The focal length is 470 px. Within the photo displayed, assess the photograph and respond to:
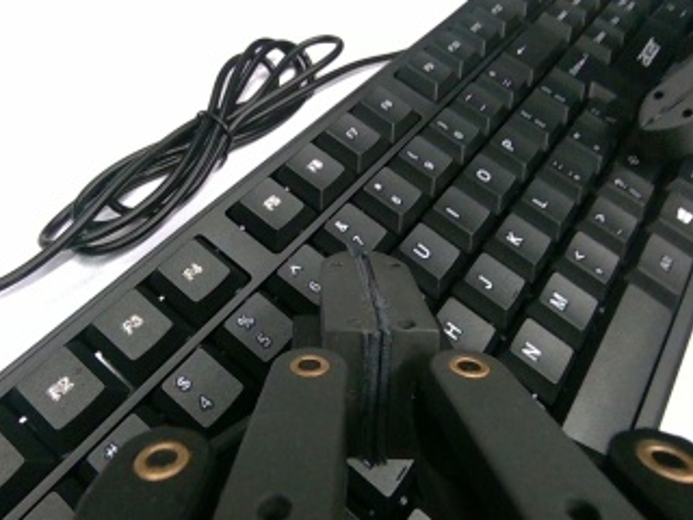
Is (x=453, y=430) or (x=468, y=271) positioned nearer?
(x=453, y=430)

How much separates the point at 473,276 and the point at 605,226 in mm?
52

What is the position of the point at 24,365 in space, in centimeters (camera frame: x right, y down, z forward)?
(-7.1, 2.3, 9.8)

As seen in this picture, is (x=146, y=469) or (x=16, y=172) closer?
(x=146, y=469)

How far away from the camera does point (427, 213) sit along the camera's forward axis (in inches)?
5.49

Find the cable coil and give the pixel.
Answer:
(185,139)

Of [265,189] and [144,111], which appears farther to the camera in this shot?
[144,111]

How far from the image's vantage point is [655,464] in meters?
0.056

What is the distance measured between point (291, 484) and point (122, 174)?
12.3 cm

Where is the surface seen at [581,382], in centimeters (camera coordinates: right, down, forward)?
(6.0, 3.1, 12.3)

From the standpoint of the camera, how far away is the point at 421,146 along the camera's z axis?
5.99 inches

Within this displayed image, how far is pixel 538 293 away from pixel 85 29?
20.0cm

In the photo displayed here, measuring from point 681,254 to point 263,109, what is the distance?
0.474 ft

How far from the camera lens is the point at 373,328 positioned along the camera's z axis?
0.078 m

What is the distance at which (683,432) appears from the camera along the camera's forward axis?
0.457 feet

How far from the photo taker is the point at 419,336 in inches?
3.07

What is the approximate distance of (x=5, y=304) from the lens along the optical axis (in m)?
0.123

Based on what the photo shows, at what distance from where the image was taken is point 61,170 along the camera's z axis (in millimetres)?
149
